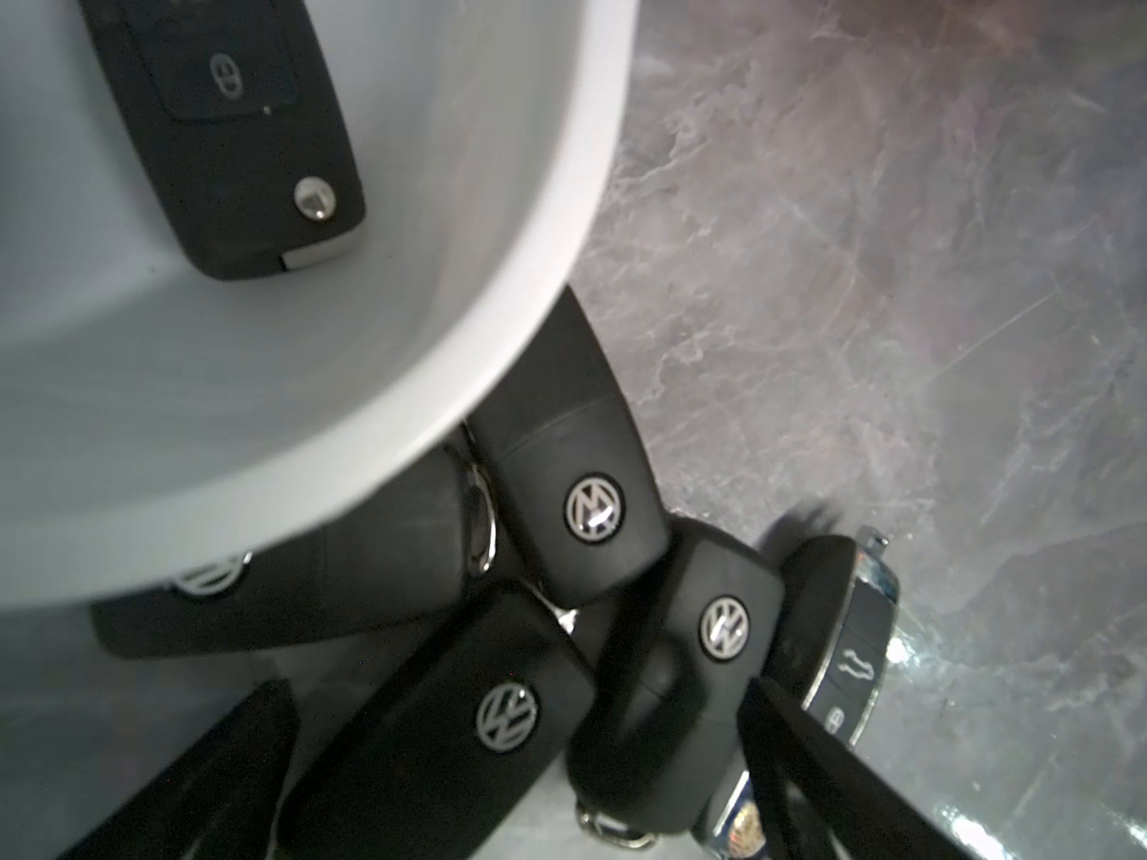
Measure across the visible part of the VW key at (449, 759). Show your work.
Physical size ≈ 3.2 cm
Opposite edges: (376, 692), (507, 813)
Size in pixels = √((507 − 376)² + (813 − 692)²) = 178 px
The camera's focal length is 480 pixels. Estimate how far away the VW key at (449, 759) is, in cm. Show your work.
Depth = focal length × physical size ÷ size in pixels = 480 × 3.2 ÷ 178 = 8.6 cm
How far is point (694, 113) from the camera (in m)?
0.126
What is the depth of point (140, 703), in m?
0.091
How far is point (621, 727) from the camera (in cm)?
9.7
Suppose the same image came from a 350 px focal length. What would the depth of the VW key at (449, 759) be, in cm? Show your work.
Depth = focal length × physical size ÷ size in pixels = 350 × 3.2 ÷ 178 = 6.3 cm
